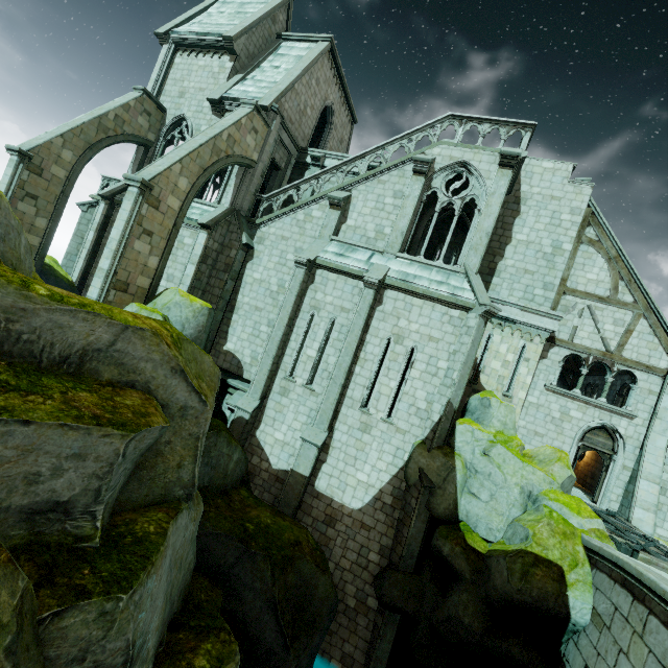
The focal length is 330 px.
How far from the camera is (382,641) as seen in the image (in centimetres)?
1105

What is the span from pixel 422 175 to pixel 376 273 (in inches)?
192

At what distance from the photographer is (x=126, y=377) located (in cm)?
614

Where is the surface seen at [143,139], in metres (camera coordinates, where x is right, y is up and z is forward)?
(-10.25, 10.47, 17.97)

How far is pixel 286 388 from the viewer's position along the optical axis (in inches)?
553

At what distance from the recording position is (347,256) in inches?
557

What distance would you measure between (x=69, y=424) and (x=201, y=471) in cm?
676

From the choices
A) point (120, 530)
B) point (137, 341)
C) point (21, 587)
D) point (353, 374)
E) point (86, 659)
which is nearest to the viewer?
point (21, 587)

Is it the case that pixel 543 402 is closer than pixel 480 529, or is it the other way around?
pixel 480 529

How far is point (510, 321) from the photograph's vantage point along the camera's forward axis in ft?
48.5

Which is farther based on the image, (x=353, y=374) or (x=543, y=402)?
(x=543, y=402)

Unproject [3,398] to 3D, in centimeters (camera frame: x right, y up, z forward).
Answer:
(-426, -83, 430)

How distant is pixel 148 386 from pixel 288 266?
10487 mm

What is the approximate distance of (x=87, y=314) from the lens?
5.84 m

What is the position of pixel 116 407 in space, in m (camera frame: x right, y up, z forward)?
(-3.40, -1.15, 5.22)

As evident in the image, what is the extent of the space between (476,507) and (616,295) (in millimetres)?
11419

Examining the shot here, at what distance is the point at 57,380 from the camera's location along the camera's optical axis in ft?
17.3

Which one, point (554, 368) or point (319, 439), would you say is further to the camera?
point (554, 368)

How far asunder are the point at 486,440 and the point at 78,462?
11.3 m

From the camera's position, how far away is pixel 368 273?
520 inches

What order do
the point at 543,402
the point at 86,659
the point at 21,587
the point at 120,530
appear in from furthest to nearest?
the point at 543,402
the point at 120,530
the point at 86,659
the point at 21,587

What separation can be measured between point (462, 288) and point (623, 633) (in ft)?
31.9

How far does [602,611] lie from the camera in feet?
23.5
